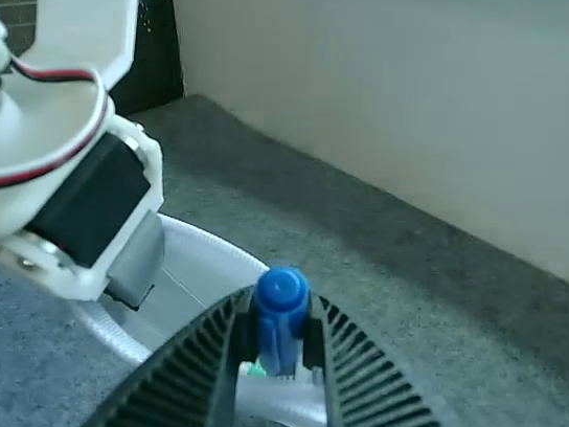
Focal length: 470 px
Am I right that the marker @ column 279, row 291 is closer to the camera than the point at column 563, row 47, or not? Yes
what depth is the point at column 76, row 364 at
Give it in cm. Approx. 34.6 cm
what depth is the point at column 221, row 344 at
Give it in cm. Approx. 10.6 cm
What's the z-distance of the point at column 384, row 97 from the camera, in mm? Approx. 486 mm
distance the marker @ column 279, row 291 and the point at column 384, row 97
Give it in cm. Approx. 40.6 cm
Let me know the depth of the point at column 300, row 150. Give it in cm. Approx. 60.4 cm
